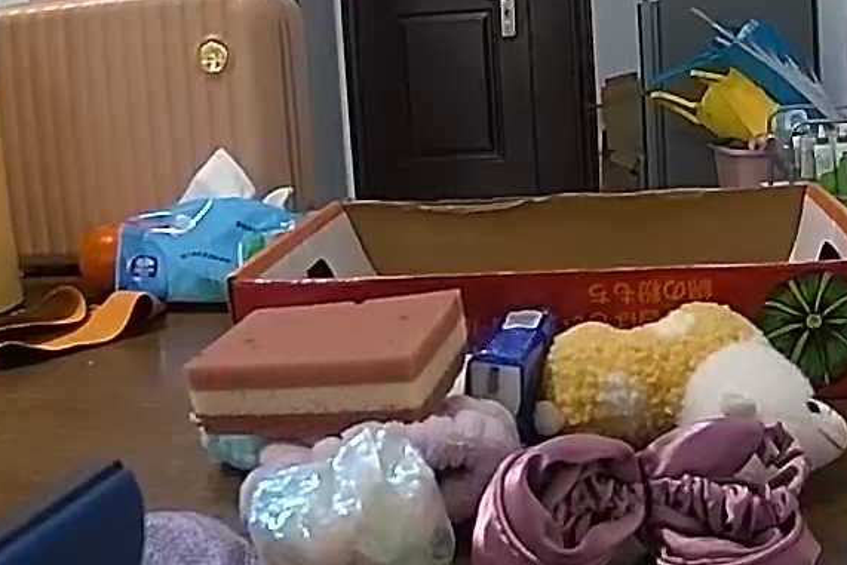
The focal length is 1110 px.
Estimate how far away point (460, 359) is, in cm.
45.0
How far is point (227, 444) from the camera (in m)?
0.467
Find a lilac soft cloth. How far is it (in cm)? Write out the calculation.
Pixel: (706, 497)
Endpoints: (479, 507), (798, 507)
Apparent size = 798 - 479 = 319 px
Real size ≈ 10.8 cm
Distance from the camera = focal length · real size / apparent size = 1110 · 10.8 / 319 = 37.6 cm
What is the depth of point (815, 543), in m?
0.349
